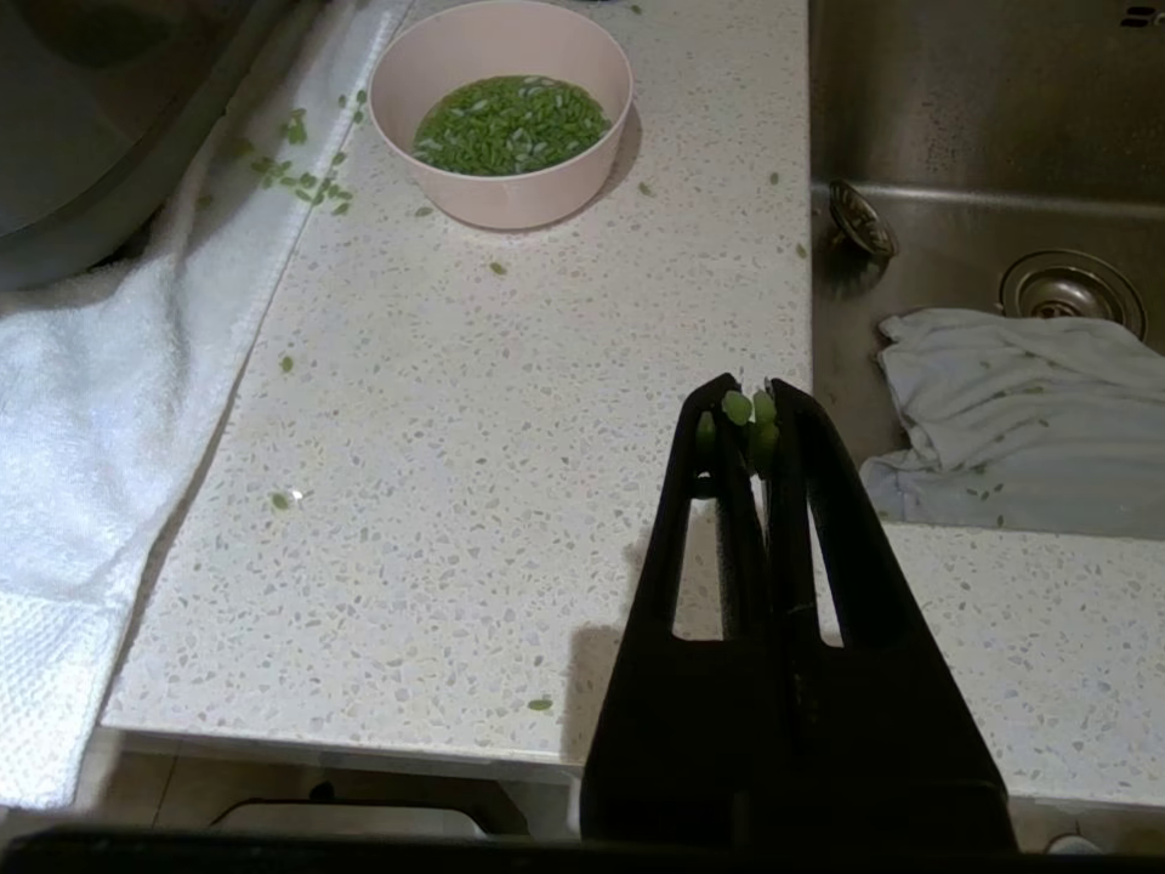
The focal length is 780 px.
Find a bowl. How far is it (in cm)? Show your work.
Pixel: (495, 38)
Edge pixels: (374, 72), (617, 147)
Size in pixels = sqrt((617 - 374)**2 + (147 - 72)**2) = 254 px
Real size ~ 12.3 cm
Depth = focal length * real size / size in pixels = 780 * 12.3 / 254 = 37.8 cm
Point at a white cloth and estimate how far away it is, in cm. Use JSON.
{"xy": [1083, 435], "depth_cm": 57.2}
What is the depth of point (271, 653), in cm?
30.3
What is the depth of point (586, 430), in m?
0.341
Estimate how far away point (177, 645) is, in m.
0.304
